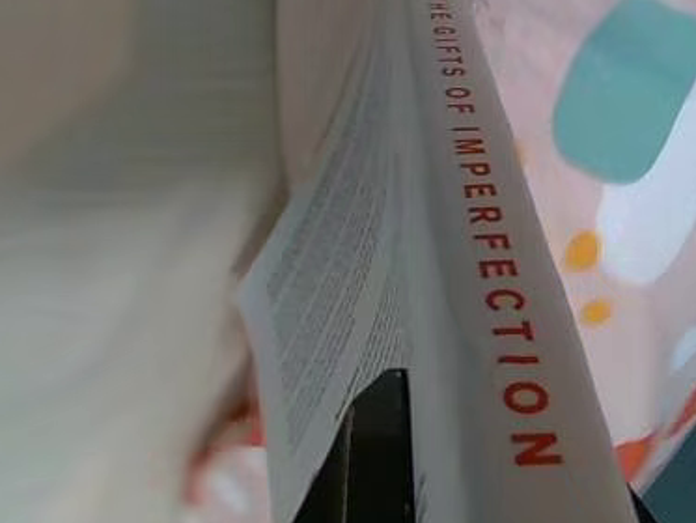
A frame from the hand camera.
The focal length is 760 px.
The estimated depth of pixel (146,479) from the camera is 10.6 in.
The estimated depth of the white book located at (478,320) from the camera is 3.2 in.
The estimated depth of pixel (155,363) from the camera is 9.4 in.
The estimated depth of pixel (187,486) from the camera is 11.2 in.
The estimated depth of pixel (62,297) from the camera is 8.1 in.
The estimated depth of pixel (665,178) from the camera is 8.3 in.
